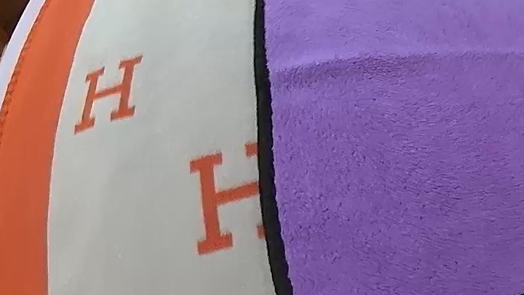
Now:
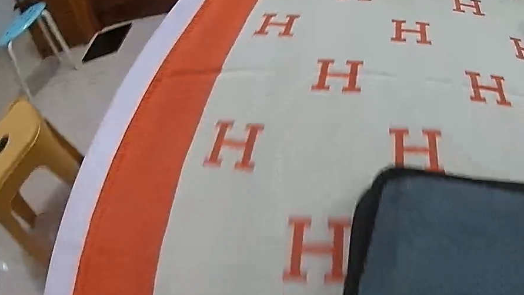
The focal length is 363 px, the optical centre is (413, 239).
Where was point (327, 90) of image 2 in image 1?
out of view
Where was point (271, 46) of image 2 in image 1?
out of view
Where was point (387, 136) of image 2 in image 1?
out of view
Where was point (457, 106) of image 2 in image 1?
out of view
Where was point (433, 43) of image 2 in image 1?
out of view
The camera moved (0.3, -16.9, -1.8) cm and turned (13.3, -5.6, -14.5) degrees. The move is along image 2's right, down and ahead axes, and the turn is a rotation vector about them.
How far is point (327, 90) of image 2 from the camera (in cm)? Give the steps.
In image 1: out of view, so can't triangulate
Depth by eye ~ 29.8 cm
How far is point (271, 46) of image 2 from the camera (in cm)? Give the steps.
In image 1: out of view, so can't triangulate
Depth by eye ~ 31.1 cm
